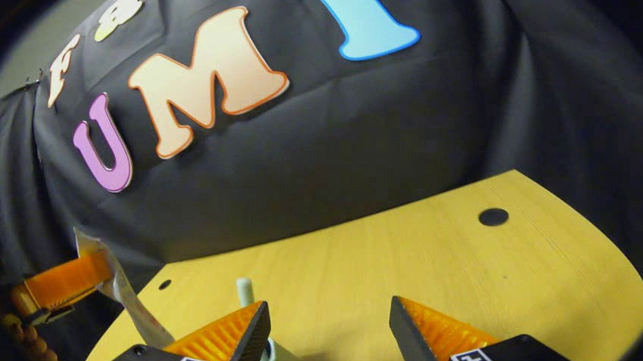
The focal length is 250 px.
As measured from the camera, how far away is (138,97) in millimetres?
451

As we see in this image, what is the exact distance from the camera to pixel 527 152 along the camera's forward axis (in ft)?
1.34

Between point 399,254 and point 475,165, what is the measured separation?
0.985 feet

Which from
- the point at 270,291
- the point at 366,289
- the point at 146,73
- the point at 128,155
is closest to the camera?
the point at 366,289

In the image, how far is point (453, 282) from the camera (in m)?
0.23

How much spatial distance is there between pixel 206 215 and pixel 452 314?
57.3 cm

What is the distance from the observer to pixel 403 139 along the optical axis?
455 mm

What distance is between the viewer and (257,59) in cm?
43.8

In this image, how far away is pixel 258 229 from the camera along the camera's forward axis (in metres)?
0.56

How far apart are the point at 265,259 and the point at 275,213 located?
120mm

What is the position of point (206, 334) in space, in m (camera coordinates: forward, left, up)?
(0.087, 0.058, -0.085)

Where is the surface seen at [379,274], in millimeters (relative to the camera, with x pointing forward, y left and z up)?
(309, -81, -149)

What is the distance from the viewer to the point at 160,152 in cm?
50.4

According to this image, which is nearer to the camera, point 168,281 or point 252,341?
point 252,341

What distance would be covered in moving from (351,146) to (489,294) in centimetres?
37.6

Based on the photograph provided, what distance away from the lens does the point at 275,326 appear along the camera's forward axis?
0.901 ft

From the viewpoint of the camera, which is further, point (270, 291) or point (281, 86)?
point (281, 86)

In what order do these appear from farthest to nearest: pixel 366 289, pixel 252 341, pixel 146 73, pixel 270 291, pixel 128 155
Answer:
pixel 128 155 → pixel 146 73 → pixel 270 291 → pixel 366 289 → pixel 252 341

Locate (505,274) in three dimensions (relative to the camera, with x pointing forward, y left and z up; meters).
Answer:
(0.202, -0.216, -0.119)

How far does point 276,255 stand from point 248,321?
0.39m

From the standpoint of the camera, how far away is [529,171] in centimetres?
41.7

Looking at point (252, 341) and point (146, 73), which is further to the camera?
point (146, 73)

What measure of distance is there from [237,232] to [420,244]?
430mm
